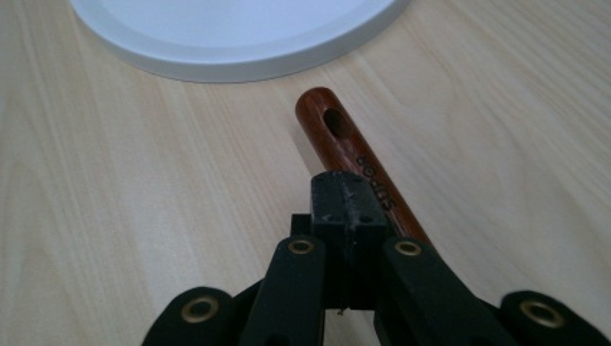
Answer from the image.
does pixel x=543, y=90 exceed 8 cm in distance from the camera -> yes
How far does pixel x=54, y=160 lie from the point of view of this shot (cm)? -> 14.0 cm
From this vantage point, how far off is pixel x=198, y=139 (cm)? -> 13.9 cm
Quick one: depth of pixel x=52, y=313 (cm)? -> 11.3 cm
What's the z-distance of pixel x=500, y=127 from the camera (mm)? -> 131 mm
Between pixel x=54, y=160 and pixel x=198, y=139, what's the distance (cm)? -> 6.7 cm
